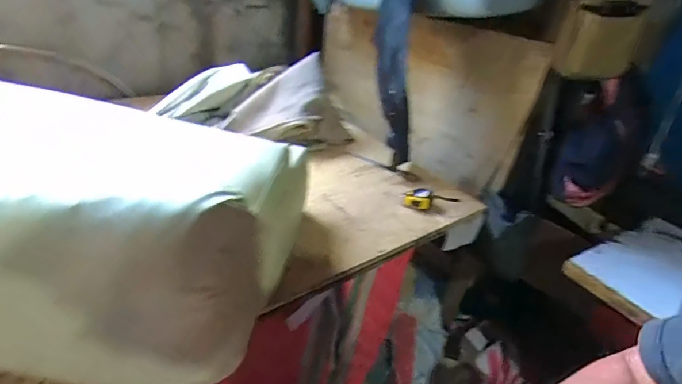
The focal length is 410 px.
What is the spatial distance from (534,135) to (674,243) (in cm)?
51.7

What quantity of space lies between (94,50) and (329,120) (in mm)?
1036

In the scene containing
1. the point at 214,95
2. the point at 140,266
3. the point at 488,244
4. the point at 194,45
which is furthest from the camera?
the point at 194,45

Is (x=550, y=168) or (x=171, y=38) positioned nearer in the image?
(x=550, y=168)

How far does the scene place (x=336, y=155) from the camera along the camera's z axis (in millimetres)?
1362

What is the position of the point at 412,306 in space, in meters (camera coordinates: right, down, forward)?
(0.307, 0.492, 1.747)

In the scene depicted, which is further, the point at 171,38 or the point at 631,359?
the point at 171,38

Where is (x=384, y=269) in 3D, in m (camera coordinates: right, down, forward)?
(0.132, 0.238, 1.243)

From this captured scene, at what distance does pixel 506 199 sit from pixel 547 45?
43.3 cm

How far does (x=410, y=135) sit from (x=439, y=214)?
47.2 centimetres

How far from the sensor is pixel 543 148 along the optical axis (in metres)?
1.175

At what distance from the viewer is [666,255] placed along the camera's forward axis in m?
1.124

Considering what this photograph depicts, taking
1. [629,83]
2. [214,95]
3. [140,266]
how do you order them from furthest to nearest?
[214,95]
[629,83]
[140,266]

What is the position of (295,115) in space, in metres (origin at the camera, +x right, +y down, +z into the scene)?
(-0.151, -0.251, 1.343)

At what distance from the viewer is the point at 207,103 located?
4.622 ft

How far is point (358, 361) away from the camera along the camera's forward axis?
4.590ft

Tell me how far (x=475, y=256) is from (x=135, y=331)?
1311mm

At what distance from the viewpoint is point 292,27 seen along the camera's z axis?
176.1cm

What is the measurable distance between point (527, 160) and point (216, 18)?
1.342 meters

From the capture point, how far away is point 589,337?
1671 millimetres

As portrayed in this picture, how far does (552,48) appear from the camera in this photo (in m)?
1.067

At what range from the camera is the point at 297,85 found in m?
1.264

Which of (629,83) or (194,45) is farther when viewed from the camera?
(194,45)
